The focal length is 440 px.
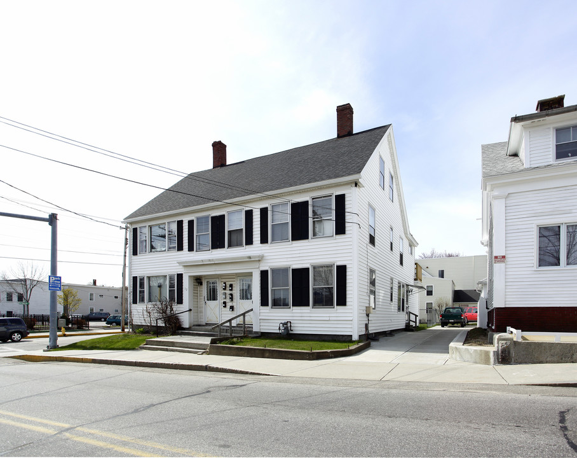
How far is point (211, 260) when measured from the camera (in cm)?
1878

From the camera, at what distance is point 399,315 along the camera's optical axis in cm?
2286

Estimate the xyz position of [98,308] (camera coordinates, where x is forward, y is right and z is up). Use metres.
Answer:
(64.62, -28.10, -11.77)

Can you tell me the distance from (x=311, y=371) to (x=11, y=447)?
675cm

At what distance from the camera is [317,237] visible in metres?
16.5

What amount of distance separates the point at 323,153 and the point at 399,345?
29.2 feet

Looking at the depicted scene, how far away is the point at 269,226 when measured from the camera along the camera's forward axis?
1773 centimetres

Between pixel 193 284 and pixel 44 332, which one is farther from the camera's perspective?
pixel 44 332

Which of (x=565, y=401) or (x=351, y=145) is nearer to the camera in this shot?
(x=565, y=401)

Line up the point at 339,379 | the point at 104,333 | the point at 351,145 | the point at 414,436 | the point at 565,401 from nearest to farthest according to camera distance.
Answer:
the point at 414,436
the point at 565,401
the point at 339,379
the point at 351,145
the point at 104,333

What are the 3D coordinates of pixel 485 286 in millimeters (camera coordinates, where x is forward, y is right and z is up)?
(29172, 13106, -3832)

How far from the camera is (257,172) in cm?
2116

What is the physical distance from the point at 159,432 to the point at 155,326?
16123 millimetres

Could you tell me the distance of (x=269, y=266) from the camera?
17453mm

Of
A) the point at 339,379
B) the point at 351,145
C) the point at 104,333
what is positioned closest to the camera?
the point at 339,379

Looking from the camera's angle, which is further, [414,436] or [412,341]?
[412,341]

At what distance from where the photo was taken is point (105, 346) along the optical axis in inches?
705

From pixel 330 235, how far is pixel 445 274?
153 feet

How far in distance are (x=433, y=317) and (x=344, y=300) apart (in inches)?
848

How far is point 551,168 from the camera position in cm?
1270

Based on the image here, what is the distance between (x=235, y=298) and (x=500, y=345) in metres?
11.2

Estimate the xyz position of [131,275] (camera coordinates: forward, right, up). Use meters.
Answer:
(22.83, -8.20, -2.44)

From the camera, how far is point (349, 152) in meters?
18.4
